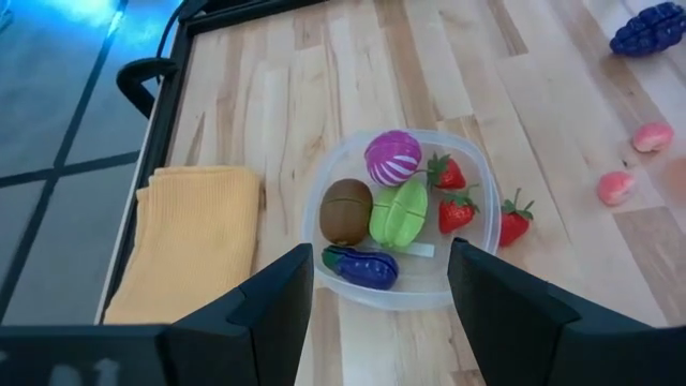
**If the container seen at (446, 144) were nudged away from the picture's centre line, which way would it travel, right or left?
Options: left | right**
right

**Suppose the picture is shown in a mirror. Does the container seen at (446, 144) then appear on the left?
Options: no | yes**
yes

